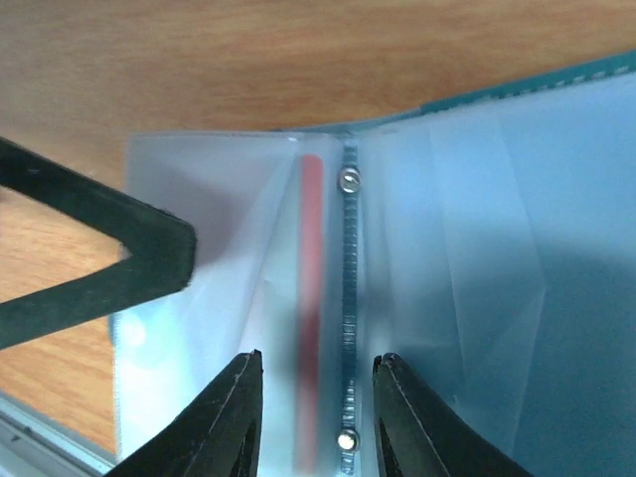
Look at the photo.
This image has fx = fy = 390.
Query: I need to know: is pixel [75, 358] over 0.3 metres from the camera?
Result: No.
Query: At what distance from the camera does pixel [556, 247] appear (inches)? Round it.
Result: ~3 inches.
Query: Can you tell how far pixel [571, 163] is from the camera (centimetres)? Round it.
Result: ~8 centimetres.
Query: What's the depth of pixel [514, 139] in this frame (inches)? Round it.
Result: ~4 inches.
